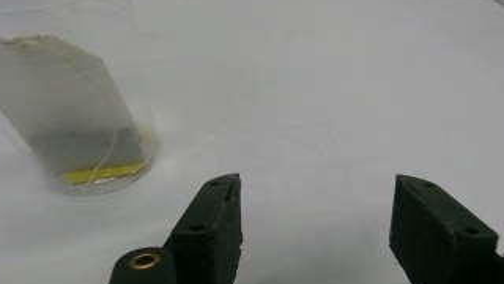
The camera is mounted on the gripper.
Measured along its longest side, the tea bag is about 0.061 m.
The tea bag has a depth from the camera of 0.106 m.
